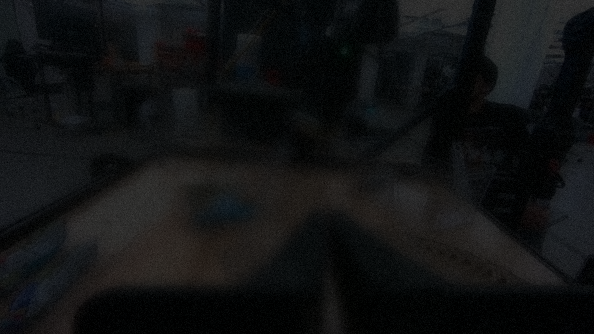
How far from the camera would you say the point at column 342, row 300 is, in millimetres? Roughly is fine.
82 millimetres
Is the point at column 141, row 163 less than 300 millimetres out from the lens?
no
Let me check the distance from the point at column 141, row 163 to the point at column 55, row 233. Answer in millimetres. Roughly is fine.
322 millimetres
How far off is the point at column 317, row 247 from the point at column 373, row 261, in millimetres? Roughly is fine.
14 millimetres
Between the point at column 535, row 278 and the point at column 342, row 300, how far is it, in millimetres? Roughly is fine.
516 millimetres
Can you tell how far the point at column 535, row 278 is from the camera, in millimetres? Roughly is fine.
445 millimetres
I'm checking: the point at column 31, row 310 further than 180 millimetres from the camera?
yes
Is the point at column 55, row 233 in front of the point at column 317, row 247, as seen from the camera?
no
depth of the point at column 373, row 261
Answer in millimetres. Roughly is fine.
68 millimetres
